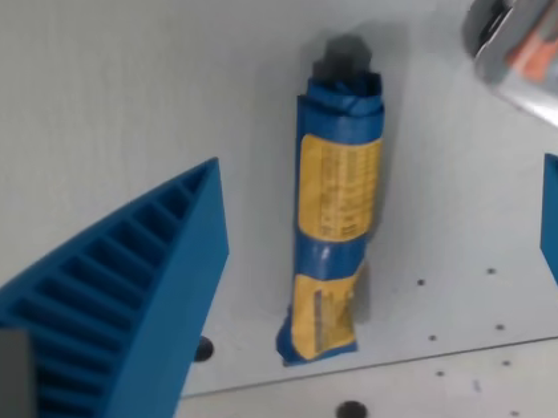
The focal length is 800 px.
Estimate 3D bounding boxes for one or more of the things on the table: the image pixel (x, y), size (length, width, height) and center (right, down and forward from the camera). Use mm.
blue and yellow tube: [339, 122], [146, 37, 35], [24, 5, 372] mm

